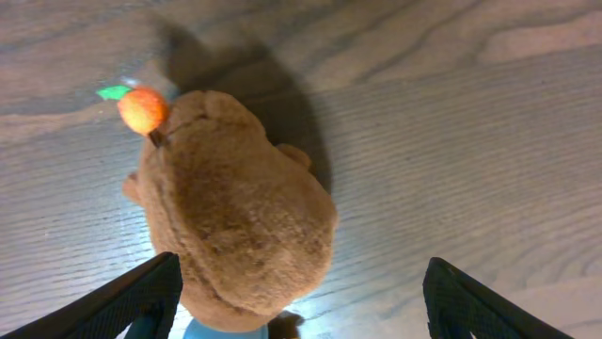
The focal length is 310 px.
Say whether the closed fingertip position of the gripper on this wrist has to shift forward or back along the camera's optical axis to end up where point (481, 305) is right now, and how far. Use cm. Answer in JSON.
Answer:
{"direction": "back", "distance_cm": 3.0}

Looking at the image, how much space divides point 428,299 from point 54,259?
22.7 cm

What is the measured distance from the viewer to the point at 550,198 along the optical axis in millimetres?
220

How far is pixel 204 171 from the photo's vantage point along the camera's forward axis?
125 mm

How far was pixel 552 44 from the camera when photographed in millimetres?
188

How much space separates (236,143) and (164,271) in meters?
0.06

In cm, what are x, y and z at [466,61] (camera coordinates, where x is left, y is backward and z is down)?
(-10.3, -18.6, -6.5)

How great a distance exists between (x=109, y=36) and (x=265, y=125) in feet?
0.32

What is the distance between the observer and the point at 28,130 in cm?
17.4

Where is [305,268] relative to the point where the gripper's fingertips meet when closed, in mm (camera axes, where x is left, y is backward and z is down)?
(-3, -40, 10)

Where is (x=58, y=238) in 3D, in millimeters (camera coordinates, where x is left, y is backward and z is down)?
(154, -194, 45)

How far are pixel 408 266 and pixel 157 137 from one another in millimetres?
190

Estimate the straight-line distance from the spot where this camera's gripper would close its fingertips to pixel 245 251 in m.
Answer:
0.04

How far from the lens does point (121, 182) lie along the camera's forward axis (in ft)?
0.61

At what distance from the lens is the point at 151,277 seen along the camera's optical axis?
0.08 metres

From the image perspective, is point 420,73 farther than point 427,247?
No

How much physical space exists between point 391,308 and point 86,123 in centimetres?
24.4

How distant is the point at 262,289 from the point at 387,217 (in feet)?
0.37

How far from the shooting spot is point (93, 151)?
18.1 centimetres

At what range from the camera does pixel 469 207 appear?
216 mm

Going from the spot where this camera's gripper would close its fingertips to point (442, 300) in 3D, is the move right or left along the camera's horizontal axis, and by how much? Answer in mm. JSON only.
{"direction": "right", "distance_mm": 38}

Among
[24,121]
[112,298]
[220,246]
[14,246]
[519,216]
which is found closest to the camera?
[112,298]

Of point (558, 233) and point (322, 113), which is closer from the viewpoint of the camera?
point (322, 113)

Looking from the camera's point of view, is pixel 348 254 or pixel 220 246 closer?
pixel 220 246

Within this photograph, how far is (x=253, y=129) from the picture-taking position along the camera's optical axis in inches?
5.58

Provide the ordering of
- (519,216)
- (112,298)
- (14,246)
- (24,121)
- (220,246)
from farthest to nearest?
1. (519,216)
2. (14,246)
3. (24,121)
4. (220,246)
5. (112,298)

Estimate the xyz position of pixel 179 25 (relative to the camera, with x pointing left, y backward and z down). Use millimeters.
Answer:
(65, -166, -78)
